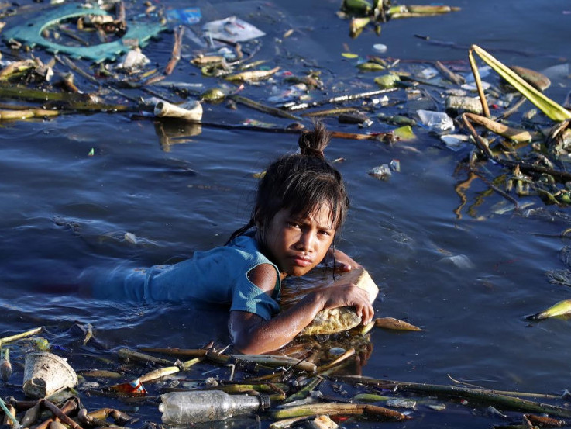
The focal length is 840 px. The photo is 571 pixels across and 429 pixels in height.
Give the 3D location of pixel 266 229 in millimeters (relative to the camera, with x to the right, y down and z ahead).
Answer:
(-92, 70, 4003)

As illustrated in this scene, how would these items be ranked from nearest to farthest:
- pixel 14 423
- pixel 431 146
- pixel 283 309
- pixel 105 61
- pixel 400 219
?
pixel 14 423 → pixel 283 309 → pixel 400 219 → pixel 431 146 → pixel 105 61

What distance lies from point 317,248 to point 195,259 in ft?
2.19

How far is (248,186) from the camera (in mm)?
5600

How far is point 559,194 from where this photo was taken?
5372mm

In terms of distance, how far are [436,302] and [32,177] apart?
2820 millimetres

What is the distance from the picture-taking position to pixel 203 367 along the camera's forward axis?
3.57 meters

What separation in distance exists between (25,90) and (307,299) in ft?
12.4

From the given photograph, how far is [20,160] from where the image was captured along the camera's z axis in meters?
5.72

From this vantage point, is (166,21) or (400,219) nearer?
(400,219)

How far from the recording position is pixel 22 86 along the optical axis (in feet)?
22.0

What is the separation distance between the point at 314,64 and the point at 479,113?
175 centimetres

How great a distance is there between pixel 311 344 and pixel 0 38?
5.28 m

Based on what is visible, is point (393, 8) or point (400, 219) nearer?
point (400, 219)

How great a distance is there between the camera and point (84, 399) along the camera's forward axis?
322 cm

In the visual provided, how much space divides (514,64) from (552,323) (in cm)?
417

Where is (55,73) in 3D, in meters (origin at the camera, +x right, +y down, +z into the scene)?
(-1.93, -1.18, 7.04)

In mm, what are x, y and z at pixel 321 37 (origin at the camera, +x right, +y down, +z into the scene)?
(362, -1755, 8299)

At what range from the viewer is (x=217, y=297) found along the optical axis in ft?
13.4

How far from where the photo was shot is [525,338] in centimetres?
395

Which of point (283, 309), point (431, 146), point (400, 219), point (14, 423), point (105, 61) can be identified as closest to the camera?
point (14, 423)

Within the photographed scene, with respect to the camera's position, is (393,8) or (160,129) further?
(393,8)

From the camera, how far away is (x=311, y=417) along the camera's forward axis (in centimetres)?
317
